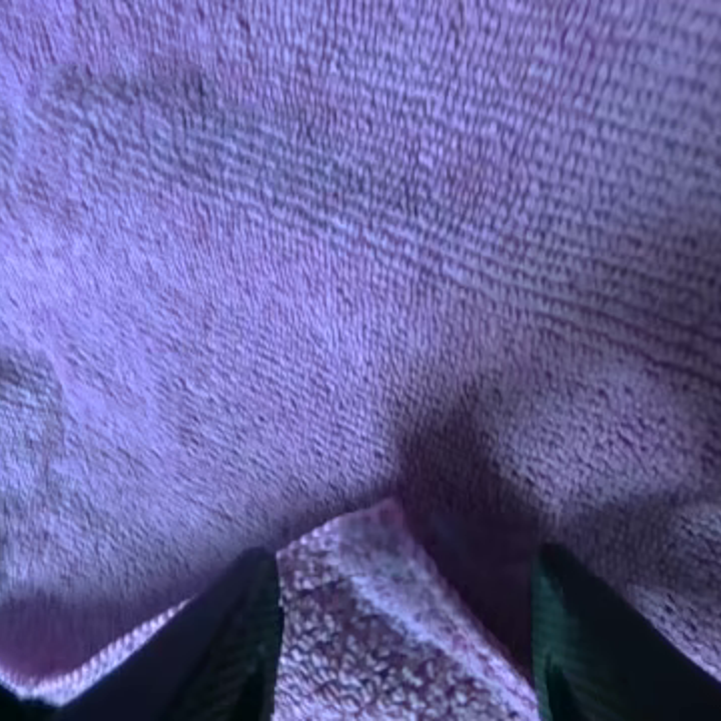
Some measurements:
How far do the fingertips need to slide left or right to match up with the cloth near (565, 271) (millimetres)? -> Looks like 21 mm right.
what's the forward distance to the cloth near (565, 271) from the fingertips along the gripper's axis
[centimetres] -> Something like 0.5 cm.
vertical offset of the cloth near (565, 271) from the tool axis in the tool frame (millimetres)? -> The gripper should go 48 mm up.
